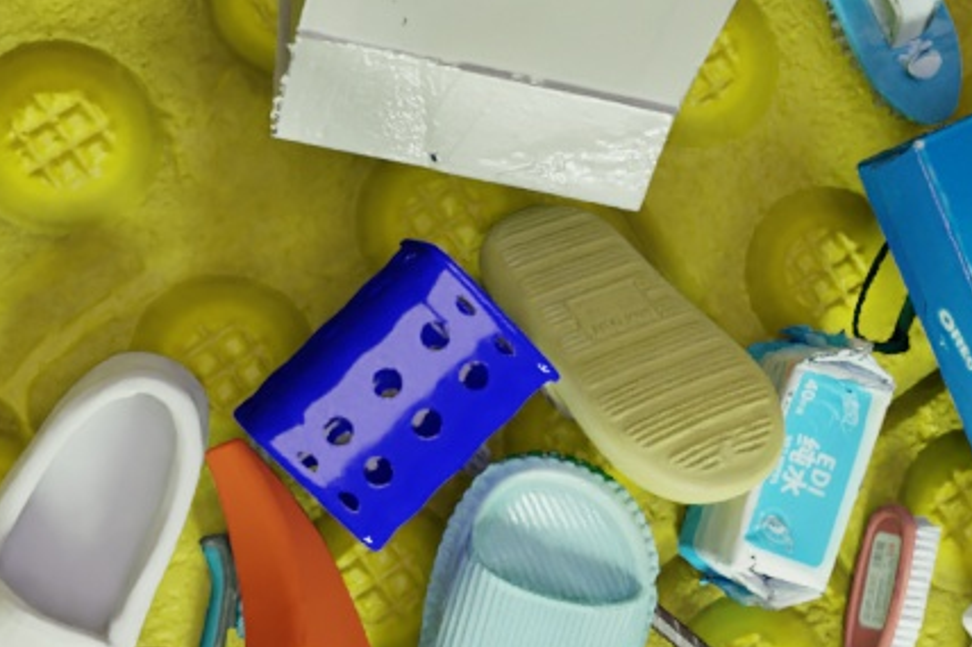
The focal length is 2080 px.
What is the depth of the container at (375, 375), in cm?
93.4
